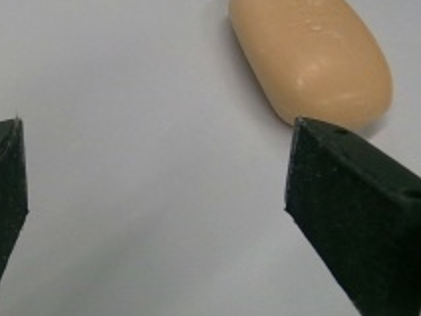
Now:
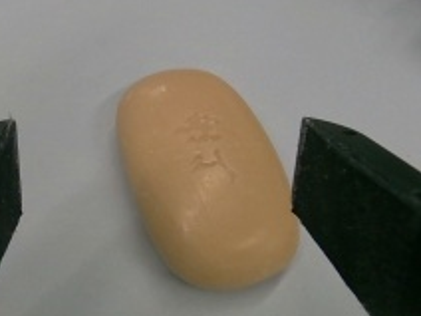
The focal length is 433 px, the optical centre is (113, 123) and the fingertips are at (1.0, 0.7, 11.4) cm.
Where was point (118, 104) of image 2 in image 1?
out of view
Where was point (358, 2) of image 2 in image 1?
out of view
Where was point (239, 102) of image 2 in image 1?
out of view
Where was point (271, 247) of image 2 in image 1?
[370, 97]
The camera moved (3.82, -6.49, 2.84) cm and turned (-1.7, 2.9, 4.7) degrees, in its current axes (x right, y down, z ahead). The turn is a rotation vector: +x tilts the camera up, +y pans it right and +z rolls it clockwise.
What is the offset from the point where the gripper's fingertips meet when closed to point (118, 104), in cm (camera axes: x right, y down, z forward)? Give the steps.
In image 1: out of view, so can't triangulate
Depth ≈ 18.4 cm
Right of the camera = (x − centre x) × depth ÷ focal length = (118 − 113) × 18.4 ÷ 433 = 0.2 cm
Down from the camera = (y − centre y) × depth ÷ focal length = (104 − 123) × 18.4 ÷ 433 = -0.8 cm
From the fingertips = (right, down, depth) − fingertips = (0.2, -0.8, 18.4) − (1.0, 0.7, 11.4) = (-0.8, -1.5, 7.0) cm
Between the fingers? no
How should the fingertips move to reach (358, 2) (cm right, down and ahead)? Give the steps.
In image 1: out of view, so can't triangulate
Depth ≈ 24.1 cm
Right of the camera ≈ 13.8 cm
Down from the camera ≈ -6.8 cm
From the fingertips = (right, down, depth) − fingertips = (13.8, -6.8, 24.1) − (1.0, 0.7, 11.4) = (12.8, -7.5, 12.7) cm
Between the fingers? no
